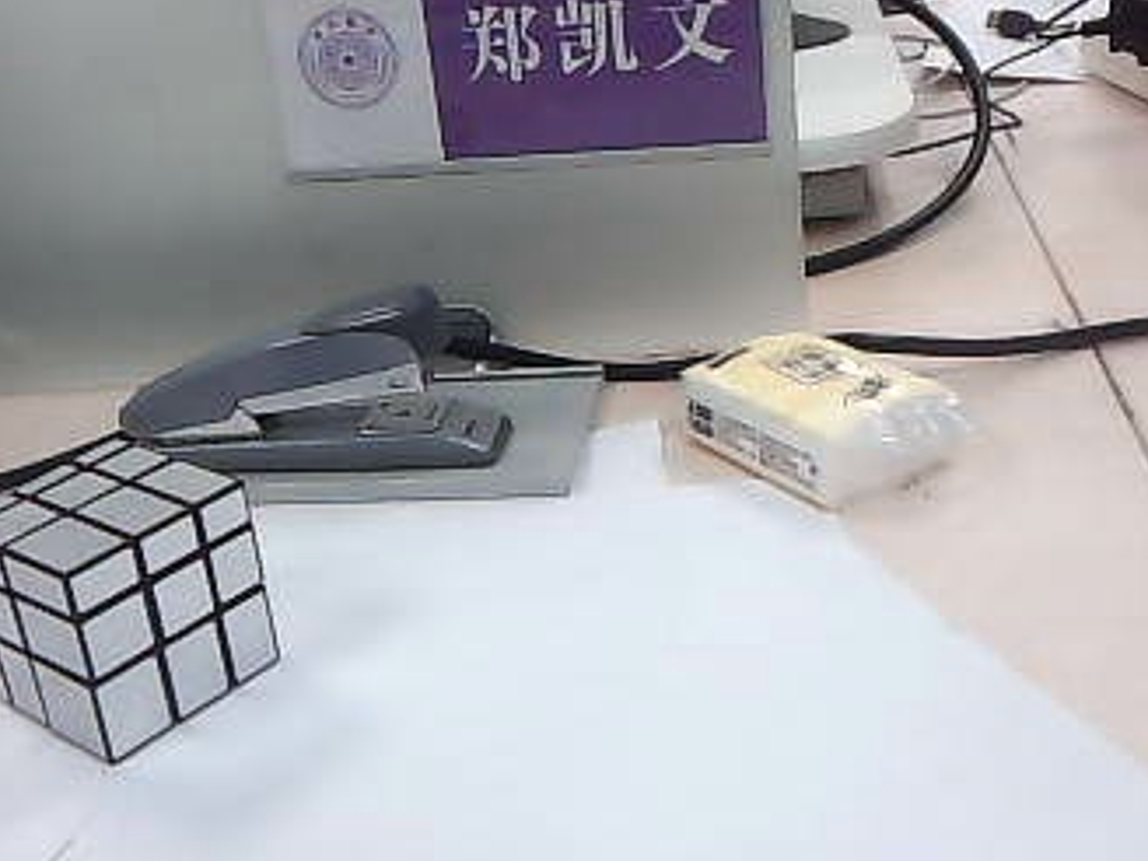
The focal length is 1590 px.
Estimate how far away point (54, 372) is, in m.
0.658
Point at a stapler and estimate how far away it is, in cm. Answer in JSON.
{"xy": [323, 393], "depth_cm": 55.0}
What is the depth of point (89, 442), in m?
0.610
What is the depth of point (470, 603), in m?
0.471
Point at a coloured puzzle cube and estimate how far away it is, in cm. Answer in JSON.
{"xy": [113, 582], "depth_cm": 40.5}
